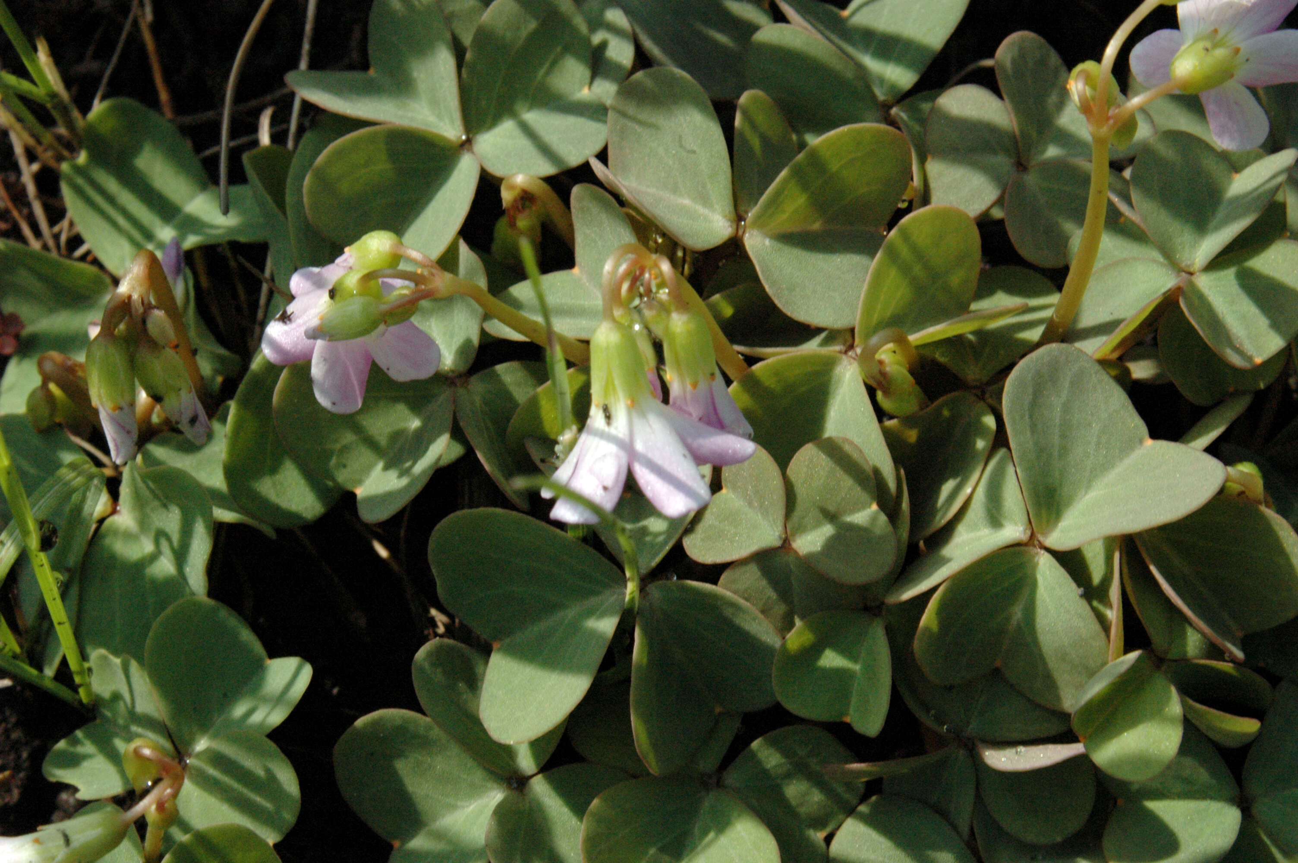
Query: Which is closer to where the photo was taken from, the flower bud at column 171, row 388 or the flower cluster at column 652, row 420?
Result: flower cluster
Query: The unopened bud cluster at column 140, row 362 is how far from the camera? Use meters. Round it. Leave out the unit.
Result: 0.14
Query: Report the depth value at the green stem at column 1087, row 240. Use meters. Round it. Leave out the unit.
Result: 0.13
Query: Give the depth of point column 1052, row 535 relative to the camera. Use meters. Round it. Leave out the unit.
Result: 0.13
Query: Find the depth of point column 1032, row 469. Use meters. Round it. Leave out the unit.
Result: 0.13
Query: Give me the depth of point column 1290, row 61. Use meters. Round it. Leave out the unit.
Result: 0.12
